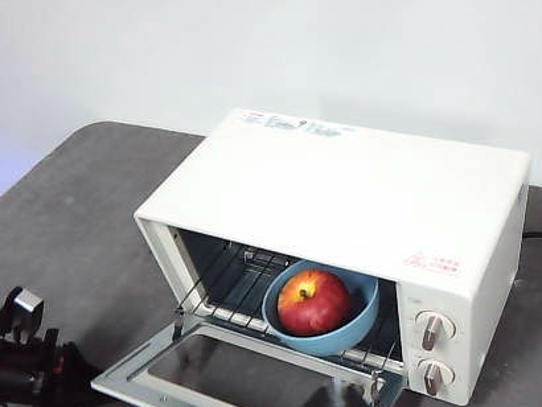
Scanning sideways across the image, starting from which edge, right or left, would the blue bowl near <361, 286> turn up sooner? right
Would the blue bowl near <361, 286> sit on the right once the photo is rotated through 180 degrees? no
